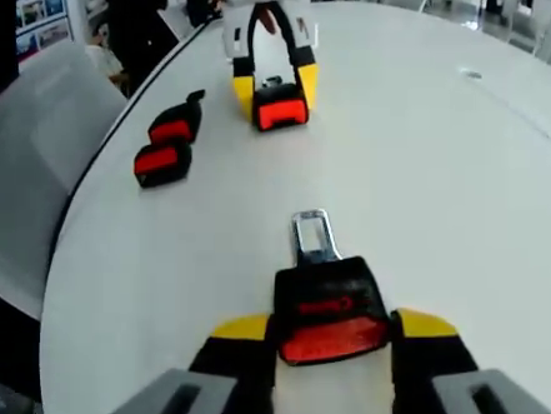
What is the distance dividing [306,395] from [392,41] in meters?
0.618

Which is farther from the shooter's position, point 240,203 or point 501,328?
point 240,203

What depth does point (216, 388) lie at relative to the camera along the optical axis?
5.7cm

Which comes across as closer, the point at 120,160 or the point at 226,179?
the point at 226,179

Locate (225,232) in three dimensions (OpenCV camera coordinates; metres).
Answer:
(-0.033, 0.016, 0.172)

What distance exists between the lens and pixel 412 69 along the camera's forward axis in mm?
323

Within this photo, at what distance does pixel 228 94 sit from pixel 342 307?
0.317 meters

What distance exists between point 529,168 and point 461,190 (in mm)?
96

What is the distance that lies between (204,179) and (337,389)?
0.587ft

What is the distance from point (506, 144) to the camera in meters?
0.180

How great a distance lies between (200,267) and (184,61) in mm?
589

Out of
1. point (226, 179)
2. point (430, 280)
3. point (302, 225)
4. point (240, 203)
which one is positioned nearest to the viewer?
point (430, 280)

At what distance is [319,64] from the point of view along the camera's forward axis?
0.368 m

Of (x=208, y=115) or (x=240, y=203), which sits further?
(x=208, y=115)

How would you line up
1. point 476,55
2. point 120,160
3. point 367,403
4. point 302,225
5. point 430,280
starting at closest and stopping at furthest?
point 367,403, point 430,280, point 302,225, point 120,160, point 476,55

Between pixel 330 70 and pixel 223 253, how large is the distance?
1.018ft

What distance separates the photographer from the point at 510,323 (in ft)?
0.291

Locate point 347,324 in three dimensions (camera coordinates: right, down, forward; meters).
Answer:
(0.028, 0.048, 0.096)

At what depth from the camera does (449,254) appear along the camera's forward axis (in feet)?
0.420

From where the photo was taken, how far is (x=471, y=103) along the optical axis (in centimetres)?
23.8

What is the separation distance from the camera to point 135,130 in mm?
321

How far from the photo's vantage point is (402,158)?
0.622 feet

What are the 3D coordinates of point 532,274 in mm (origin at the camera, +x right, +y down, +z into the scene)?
(155, 45, 100)
